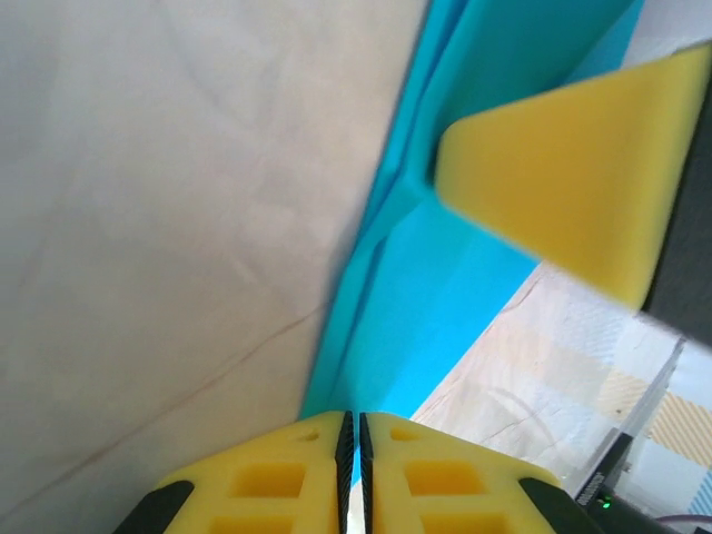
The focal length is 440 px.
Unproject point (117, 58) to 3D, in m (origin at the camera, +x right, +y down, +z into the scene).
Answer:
(-0.024, -0.022, 0.045)

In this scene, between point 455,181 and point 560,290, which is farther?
point 560,290

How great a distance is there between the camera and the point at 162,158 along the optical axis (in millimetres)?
51

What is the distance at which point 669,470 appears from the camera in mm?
616

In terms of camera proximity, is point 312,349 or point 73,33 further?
point 312,349

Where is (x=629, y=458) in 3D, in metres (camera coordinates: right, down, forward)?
(0.319, 0.218, 0.494)

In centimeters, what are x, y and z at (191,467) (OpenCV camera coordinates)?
(-2.4, 3.1, 6.7)

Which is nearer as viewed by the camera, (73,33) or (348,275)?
(73,33)

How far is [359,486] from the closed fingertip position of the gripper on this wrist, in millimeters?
23

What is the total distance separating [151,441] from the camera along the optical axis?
6.3 centimetres

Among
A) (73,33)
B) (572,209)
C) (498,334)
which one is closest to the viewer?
(73,33)

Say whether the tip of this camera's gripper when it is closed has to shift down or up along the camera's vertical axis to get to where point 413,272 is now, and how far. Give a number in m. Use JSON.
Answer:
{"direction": "up", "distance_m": 0.034}

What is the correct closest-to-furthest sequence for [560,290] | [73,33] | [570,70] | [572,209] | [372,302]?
[73,33] → [572,209] → [372,302] → [570,70] → [560,290]

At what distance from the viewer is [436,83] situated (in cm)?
7.7

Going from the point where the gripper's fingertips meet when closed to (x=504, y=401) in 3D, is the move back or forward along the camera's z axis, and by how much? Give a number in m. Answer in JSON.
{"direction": "forward", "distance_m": 0.067}

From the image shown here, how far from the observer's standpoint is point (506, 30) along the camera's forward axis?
0.085 m

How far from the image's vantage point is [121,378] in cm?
5.6

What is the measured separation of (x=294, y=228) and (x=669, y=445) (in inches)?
29.78

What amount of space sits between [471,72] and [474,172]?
22 millimetres

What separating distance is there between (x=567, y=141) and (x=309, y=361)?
0.181 feet

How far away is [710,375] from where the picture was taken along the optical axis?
0.559m

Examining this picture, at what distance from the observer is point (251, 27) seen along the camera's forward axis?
5.3 centimetres

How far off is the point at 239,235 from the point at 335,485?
0.038 meters

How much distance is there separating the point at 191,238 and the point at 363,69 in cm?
3.6

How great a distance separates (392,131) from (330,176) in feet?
0.048

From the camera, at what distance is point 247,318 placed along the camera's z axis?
0.220 feet

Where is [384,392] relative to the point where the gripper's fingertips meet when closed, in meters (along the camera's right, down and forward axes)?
(0.007, -0.007, 0.006)
